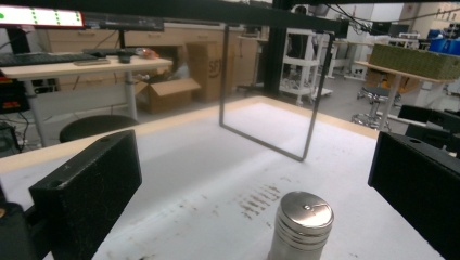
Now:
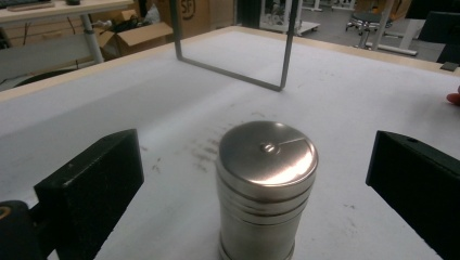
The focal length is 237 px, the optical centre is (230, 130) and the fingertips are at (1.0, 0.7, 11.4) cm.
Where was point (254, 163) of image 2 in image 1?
[299, 213]
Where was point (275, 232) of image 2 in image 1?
[307, 256]
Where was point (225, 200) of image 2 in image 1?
[280, 232]
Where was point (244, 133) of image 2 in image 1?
[294, 198]
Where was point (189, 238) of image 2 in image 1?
out of view
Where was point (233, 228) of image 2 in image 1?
[283, 251]
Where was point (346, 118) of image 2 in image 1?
[354, 189]
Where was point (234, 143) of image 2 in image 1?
[289, 203]
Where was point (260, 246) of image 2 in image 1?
out of view
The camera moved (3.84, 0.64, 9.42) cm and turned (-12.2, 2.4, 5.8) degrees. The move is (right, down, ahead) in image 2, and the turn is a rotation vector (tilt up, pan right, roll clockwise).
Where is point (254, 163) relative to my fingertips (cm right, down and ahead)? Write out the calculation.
Match in image 1: (299, 213)
Lens distortion: small
Corrected for the turn = (299, 213) rotated by (12.2, -2.4, -5.8) degrees = (291, 153)
Disparity in x = 291 - 254 = 37 px
Pixels from centre = 291 - 230 = 61 px
Depth = (focal length × move right - pixels from centre × move ahead) / disparity = (237 × 3.84 - 61 × 9.42) / 37 = (910.08 - 574.62) / 37 = 335.46 / 37 = 9.1 cm
Right of the camera = (x - centre x) × depth / focal length = (254 - 230) × 9.1 / 237 = 0.9 cm
Down from the camera = (y - centre y) × depth / focal length = (163 - 130) × 9.1 / 237 = 1.3 cm
From the fingertips = (right, down, depth) - fingertips = (0.9, 1.3, 9.1) - (1.0, 0.7, 11.4) = (-0.1, 0.6, -2.3) cm
If I closed now, would that point be between the fingertips? yes
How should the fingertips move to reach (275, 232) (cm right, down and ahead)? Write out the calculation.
Match in image 1: (307, 256)
Lens distortion: small
Corrected for the turn = (307, 256) rotated by (12.2, -2.4, -5.8) degrees = (299, 189)
Disparity in y = 189 - 232 = -43 px
Pixels from centre = 189 - 130 = 59 px
Depth = (focal length × move down - pixels from centre × move ahead) / disparity = (237 × 0.64 - 59 × 9.42) / (-43) = (151.68 - 555.78) / (-43) = -404.1 / (-43) = 9.4 cm
Right of the camera = (x - centre x) × depth / focal length = (275 - 230) × 9.4 / 237 = 1.8 cm
Down from the camera = (y - centre y) × depth / focal length = (232 - 130) × 9.4 / 237 = 4.0 cm
From the fingertips = (right, down, depth) - fingertips = (1.8, 4.0, 9.4) - (1.0, 0.7, 11.4) = (0.8, 3.3, -2.0) cm
If I closed now, would that point be between the fingertips? no
